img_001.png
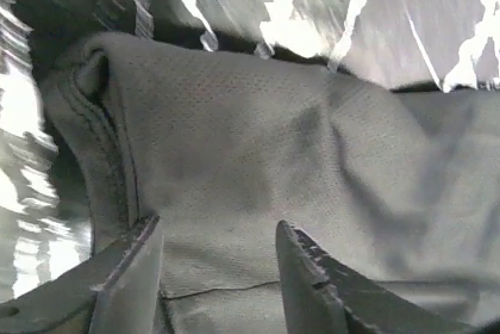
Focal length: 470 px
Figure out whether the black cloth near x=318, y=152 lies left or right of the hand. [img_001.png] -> right
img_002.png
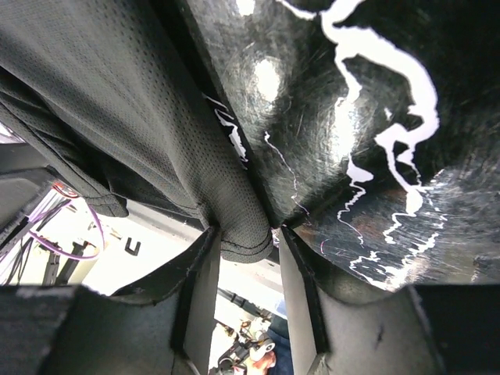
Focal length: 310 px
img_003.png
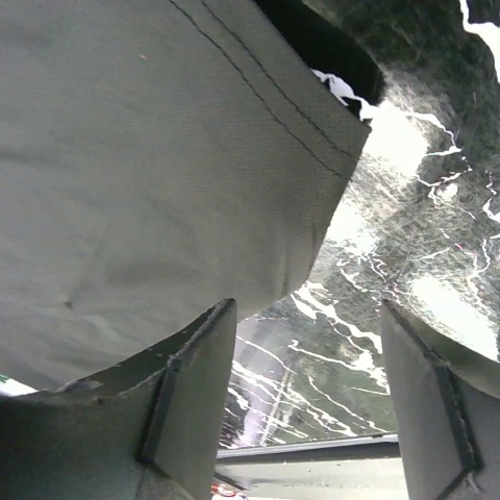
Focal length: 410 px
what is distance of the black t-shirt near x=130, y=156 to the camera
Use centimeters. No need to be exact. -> 17 centimetres
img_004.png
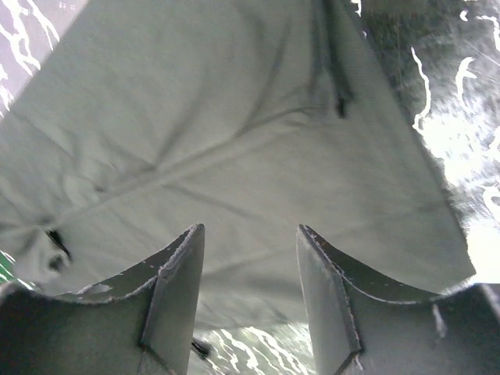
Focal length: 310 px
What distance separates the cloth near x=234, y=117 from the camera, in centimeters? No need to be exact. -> 21 centimetres
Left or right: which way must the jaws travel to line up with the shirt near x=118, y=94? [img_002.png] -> left
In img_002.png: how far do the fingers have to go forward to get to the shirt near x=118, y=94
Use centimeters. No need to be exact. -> 1 centimetre
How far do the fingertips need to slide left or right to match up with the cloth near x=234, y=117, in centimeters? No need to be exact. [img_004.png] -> left: 1 centimetre
